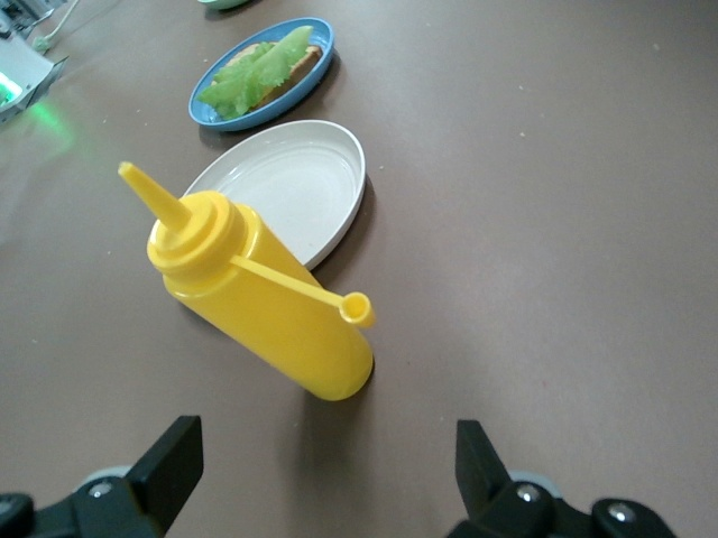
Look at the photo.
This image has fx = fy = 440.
From the wrist cam's viewpoint, getting the tool on the lettuce at pixel (242, 83) means going up.
To point right at the cream plate at pixel (300, 170), I need to shift 4.4 centimetres left and 12.4 centimetres up.
For the fingers to line up with the lettuce at pixel (242, 83), the hand should shift 11.9 centimetres left.
To bring the tool in line with the yellow squeeze bottle at pixel (222, 263), nudge it left.
Looking down the gripper's axis, the fingertips are behind the cream plate at pixel (300, 170) by 25.4 centimetres.
In the pointing direction, the distance still to close between the jaws and the lettuce at pixel (242, 83) is 34.8 centimetres.
Looking through the wrist camera, the vertical separation between the gripper's forward line and the yellow squeeze bottle at pixel (222, 263) is 6.2 centimetres up.
